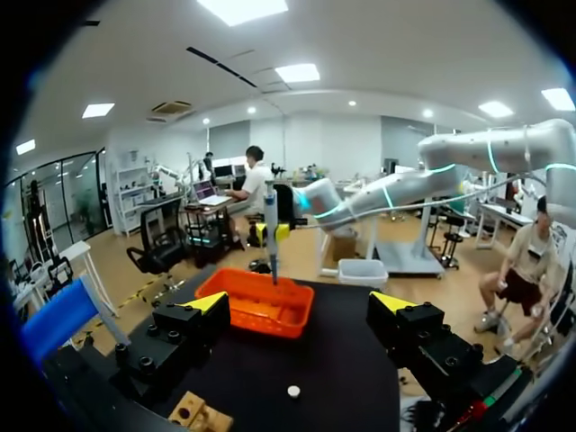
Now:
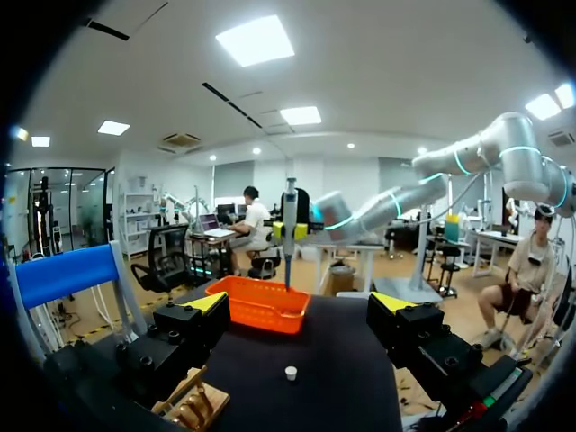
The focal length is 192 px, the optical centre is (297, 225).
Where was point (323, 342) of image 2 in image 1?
[328, 348]
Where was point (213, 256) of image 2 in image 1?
[211, 224]
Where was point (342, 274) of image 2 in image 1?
[344, 239]
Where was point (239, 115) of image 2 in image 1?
[231, 76]
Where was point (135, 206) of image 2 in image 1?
[129, 181]
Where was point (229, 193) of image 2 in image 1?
[226, 154]
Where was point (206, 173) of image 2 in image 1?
[200, 136]
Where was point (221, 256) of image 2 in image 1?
[219, 223]
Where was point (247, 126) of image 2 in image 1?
[241, 86]
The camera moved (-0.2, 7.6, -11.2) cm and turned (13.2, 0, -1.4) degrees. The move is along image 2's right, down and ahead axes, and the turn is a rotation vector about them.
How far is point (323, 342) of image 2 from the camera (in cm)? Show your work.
Match in image 1: (328, 348)
Lens distortion: too large to triangulate
Depth by eye ≈ 41.3 cm
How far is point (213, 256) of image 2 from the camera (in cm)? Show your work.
Match in image 1: (211, 224)
Lens distortion: too large to triangulate
Depth by eye ≈ 274.7 cm
